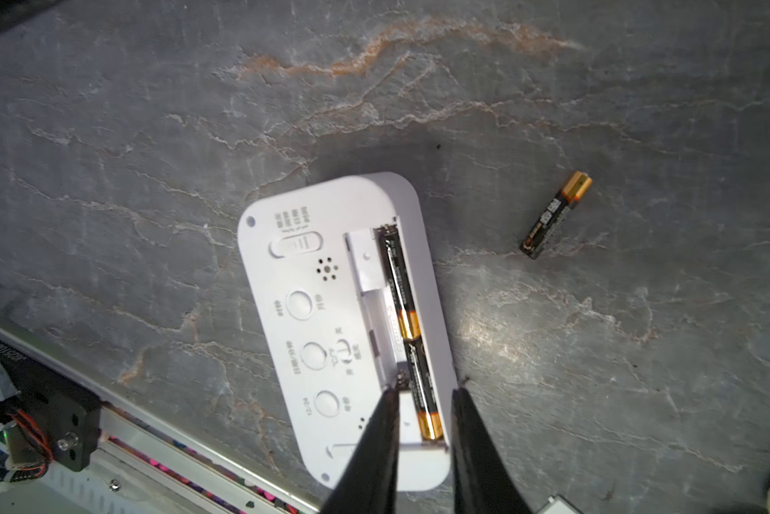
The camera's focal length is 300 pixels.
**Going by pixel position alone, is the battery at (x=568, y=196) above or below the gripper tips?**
Above.

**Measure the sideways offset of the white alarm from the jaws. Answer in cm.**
Left 3.7 centimeters.

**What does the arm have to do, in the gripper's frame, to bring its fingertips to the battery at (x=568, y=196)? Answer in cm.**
Right 6.6 centimeters, up 4.1 centimeters and forward 7.1 centimeters.

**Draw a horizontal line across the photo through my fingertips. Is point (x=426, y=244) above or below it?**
Above.

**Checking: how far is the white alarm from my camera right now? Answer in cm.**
12.4 centimeters.

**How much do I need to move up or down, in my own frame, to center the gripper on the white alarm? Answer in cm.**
Up 3.0 centimeters.

